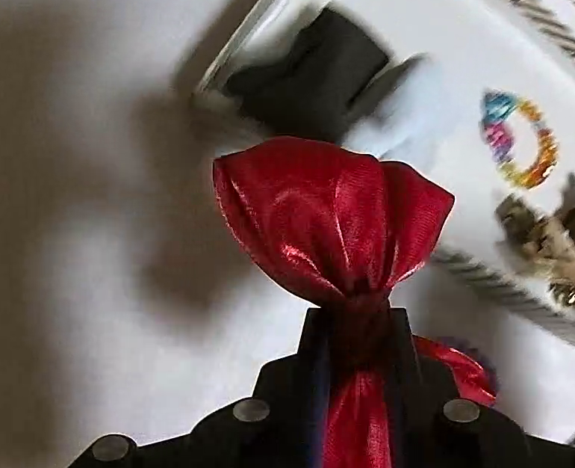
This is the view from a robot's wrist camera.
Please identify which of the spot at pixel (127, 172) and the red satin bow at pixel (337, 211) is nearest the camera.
The red satin bow at pixel (337, 211)

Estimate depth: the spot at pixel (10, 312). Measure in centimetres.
About 17.9 cm

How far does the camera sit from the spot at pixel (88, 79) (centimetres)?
About 20.7 cm

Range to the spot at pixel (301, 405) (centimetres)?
About 7.9 cm

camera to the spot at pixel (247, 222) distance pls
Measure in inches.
About 4.3 in

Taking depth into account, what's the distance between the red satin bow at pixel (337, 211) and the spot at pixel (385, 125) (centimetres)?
About 11.3 cm

